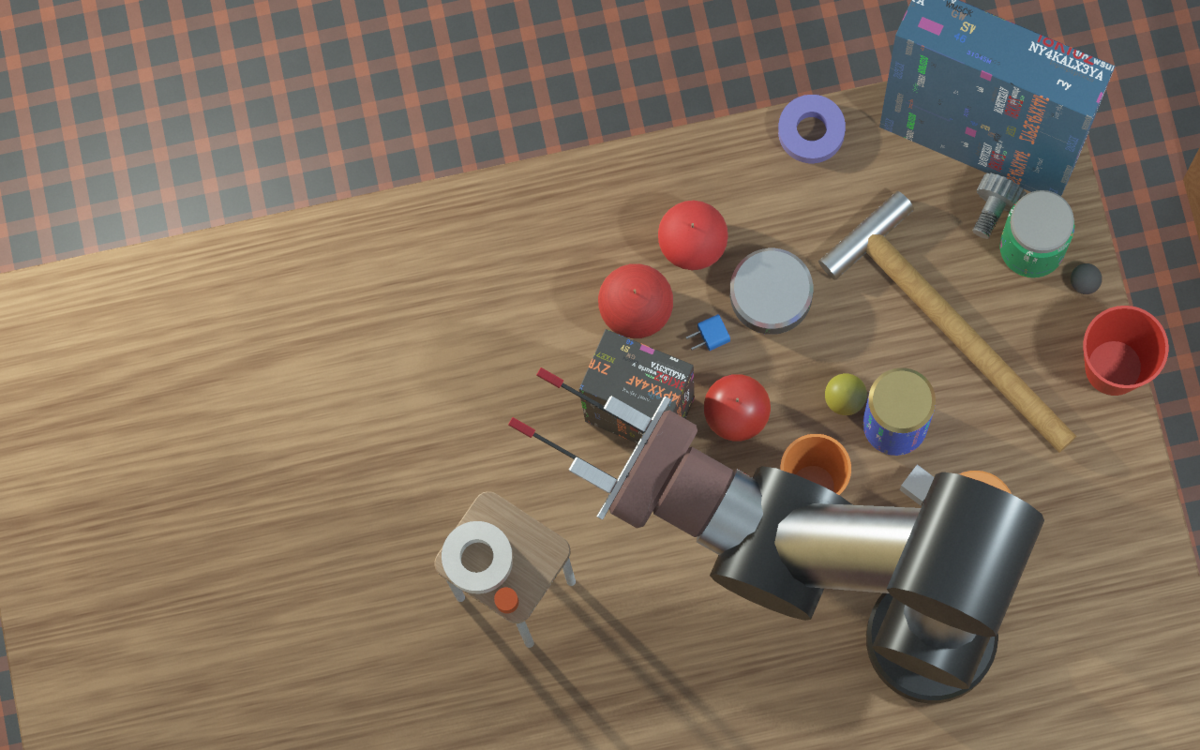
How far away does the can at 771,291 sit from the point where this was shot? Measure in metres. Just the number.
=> 3.17
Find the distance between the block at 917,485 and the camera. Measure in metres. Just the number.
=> 3.13
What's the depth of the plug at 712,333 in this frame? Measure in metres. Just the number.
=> 3.18
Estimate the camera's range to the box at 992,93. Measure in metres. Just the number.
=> 2.99
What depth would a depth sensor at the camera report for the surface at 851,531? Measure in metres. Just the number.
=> 2.69
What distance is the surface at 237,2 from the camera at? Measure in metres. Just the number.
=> 4.08
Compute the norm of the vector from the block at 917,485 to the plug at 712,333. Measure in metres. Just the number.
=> 0.26
